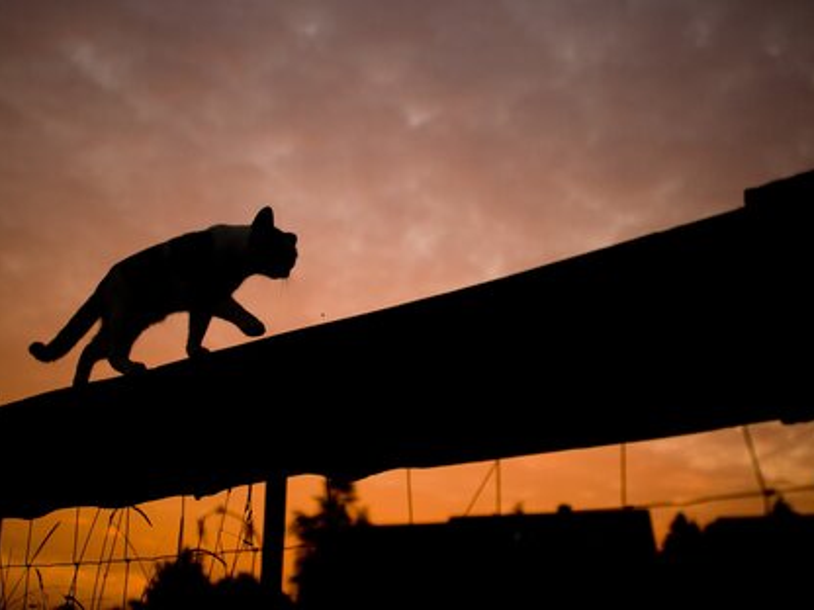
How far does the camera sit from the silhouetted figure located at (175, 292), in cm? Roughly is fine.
About 173 cm
